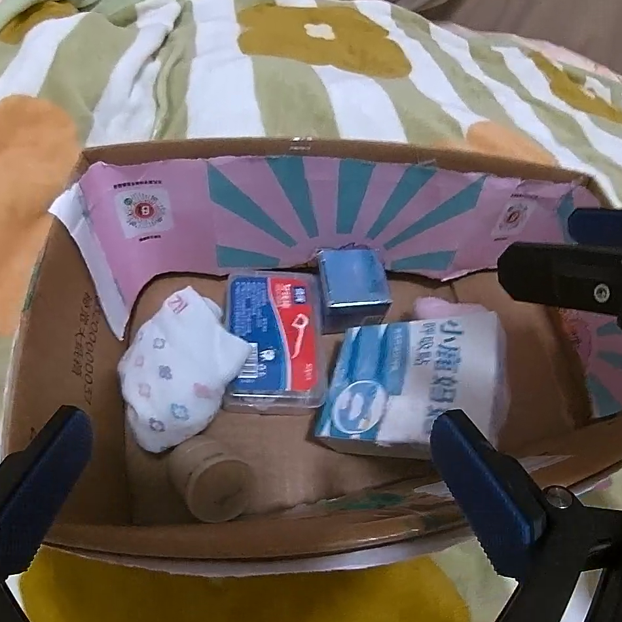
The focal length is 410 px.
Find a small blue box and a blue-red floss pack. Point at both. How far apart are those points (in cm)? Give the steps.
Small blue box: pixel (354, 285), depth ≈ 22.2 cm
Blue-red floss pack: pixel (276, 342), depth ≈ 20.8 cm
Difference across the image ≈ 5.3 cm
Depth difference = 22.2 − 20.8 = 1.4 cm
Straight-line distance = √(difference across the image² + depth difference²) = √(5.3² + 1.4²) = 5.5 cm
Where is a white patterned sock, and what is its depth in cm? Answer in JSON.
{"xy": [173, 370], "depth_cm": 17.4}
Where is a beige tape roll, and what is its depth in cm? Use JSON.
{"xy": [213, 478], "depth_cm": 15.8}
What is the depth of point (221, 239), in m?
0.230
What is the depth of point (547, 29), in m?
0.705
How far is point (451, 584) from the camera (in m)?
0.160
